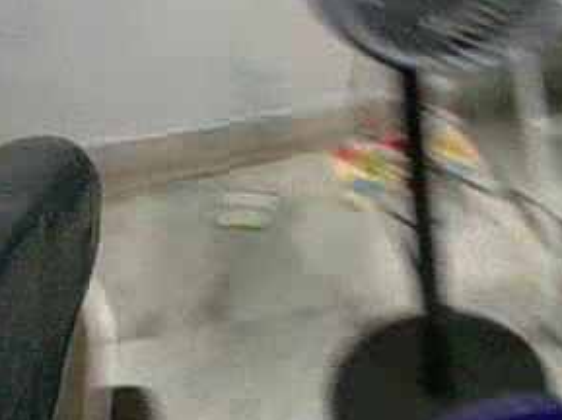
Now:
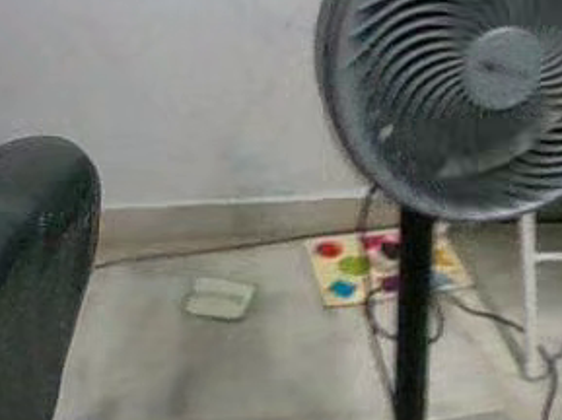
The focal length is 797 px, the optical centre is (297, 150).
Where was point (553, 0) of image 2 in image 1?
out of view
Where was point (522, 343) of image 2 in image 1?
[538, 214]
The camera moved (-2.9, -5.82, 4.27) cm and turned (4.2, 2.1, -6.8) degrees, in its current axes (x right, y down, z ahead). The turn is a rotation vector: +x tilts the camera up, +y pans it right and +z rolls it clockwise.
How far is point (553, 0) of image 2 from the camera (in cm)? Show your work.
Same point in image 1: out of view, so can't triangulate
Depth ≈ 59.9 cm
